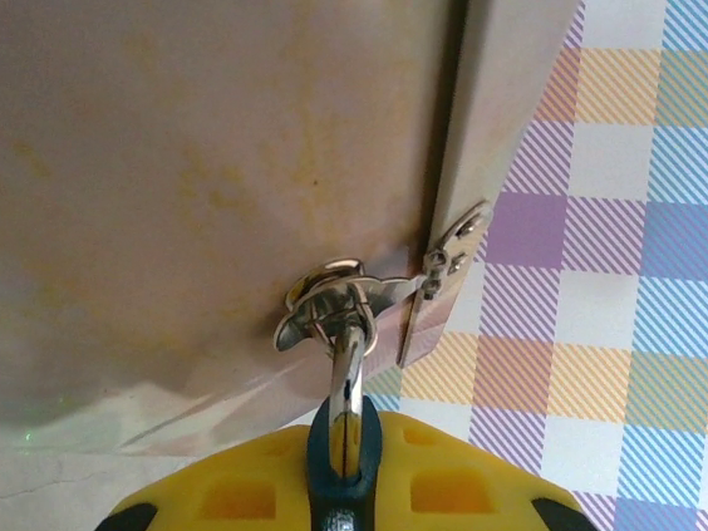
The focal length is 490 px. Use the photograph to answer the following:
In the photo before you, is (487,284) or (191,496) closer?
(191,496)

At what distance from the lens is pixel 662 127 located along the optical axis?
0.582 meters

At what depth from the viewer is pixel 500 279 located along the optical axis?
606 millimetres

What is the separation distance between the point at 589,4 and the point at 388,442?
2.201 feet

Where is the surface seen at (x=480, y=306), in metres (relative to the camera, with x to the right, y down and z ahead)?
(0.154, 0.051, 0.609)

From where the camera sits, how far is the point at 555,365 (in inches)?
23.62

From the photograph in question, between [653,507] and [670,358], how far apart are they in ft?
0.584

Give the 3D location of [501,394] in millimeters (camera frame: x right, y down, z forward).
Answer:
(179, 157, 607)

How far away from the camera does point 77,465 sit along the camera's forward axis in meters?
0.245

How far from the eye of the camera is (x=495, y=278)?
606 mm

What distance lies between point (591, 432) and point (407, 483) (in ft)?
2.036

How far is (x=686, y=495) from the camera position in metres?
0.587

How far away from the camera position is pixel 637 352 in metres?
0.589

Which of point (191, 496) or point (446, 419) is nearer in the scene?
point (191, 496)

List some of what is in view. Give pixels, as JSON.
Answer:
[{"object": "pinkish tin", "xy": [166, 171]}, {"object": "blue padlock", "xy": [343, 462]}]

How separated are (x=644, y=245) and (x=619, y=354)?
0.132 meters

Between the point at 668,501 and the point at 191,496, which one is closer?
the point at 191,496

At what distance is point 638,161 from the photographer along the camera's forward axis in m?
0.586
